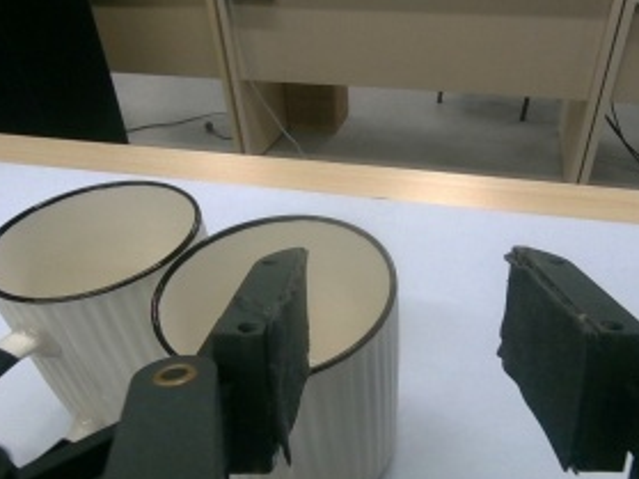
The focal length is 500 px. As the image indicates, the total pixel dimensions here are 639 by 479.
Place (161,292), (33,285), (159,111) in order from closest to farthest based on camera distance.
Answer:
(161,292), (33,285), (159,111)

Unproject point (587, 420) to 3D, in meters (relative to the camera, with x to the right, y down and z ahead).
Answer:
(0.040, 0.027, 0.070)

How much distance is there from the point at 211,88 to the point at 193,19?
1055 millimetres

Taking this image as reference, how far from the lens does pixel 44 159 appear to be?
56.8cm

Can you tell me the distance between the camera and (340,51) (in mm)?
1601

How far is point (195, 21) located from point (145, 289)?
67.96 inches

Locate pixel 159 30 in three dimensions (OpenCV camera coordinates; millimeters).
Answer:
(-544, -715, 1778)

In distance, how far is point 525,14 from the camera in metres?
1.359

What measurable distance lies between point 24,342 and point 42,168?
36.9 centimetres

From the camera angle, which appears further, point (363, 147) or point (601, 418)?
point (363, 147)

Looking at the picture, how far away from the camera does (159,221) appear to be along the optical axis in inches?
9.90

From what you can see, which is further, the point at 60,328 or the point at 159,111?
the point at 159,111

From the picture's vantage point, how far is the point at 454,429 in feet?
0.751

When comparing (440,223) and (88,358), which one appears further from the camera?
(440,223)

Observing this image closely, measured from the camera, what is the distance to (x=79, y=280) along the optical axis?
0.253m

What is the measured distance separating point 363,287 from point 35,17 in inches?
60.42

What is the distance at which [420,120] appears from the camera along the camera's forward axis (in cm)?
221.7

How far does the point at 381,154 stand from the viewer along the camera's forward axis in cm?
197.2

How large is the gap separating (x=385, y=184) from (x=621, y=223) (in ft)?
0.665

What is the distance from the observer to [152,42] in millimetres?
1812

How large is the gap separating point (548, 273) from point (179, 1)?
72.62 inches

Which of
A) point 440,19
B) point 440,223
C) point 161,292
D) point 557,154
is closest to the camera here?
point 161,292

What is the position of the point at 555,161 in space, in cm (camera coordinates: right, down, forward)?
(89.6, -29.6, 181.8)
